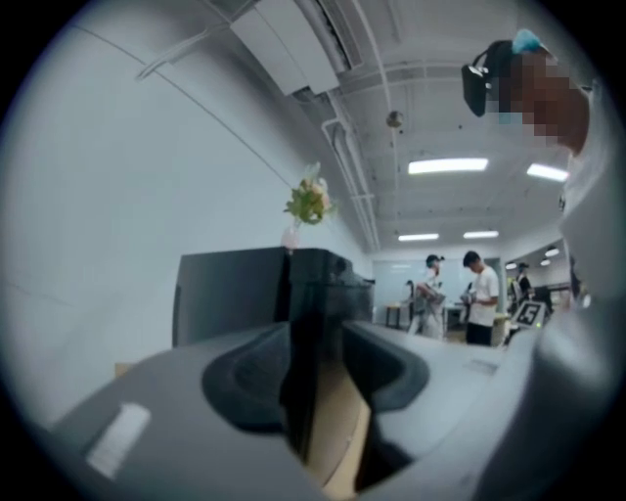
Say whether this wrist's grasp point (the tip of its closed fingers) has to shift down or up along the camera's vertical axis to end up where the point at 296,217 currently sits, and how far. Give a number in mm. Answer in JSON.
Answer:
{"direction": "up", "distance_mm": 153}

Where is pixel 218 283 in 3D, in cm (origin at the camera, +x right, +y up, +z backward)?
(-12.4, -4.3, -17.1)

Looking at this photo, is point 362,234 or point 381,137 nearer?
point 381,137

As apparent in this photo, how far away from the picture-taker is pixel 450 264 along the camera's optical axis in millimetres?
4087

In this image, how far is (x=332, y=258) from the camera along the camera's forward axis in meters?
0.125

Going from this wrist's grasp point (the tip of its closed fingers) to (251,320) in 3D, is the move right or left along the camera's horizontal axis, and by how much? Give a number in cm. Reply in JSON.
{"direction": "left", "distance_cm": 6.7}

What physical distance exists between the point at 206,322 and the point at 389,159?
3575 millimetres

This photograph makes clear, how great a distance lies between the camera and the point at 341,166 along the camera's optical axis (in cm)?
185.9

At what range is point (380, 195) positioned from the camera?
3739mm

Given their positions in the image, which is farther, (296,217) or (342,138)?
(342,138)

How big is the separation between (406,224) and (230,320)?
5972 millimetres

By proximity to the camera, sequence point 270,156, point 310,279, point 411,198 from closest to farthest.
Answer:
point 310,279 → point 270,156 → point 411,198

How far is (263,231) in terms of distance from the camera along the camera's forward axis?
1100 millimetres

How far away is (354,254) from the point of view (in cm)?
383.3

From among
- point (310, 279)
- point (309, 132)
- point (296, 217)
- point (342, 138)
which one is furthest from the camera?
point (309, 132)

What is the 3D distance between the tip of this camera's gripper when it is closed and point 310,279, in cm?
3.3

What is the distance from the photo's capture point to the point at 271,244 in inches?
46.00

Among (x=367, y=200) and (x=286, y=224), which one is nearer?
(x=286, y=224)

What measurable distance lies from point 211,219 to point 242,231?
8.70 inches

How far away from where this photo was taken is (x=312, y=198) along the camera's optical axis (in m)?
0.442

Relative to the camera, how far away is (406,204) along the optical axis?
12.683ft

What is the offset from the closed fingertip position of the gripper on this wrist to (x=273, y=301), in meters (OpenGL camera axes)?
(-0.042, 0.009, -0.010)

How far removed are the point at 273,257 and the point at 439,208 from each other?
5336 mm

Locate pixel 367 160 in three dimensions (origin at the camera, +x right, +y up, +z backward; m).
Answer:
(1.164, 1.935, -2.789)

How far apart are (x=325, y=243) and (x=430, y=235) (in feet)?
14.560

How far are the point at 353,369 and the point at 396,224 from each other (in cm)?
555.4

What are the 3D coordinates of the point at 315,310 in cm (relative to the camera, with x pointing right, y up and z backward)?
(0.2, -4.5, -10.5)
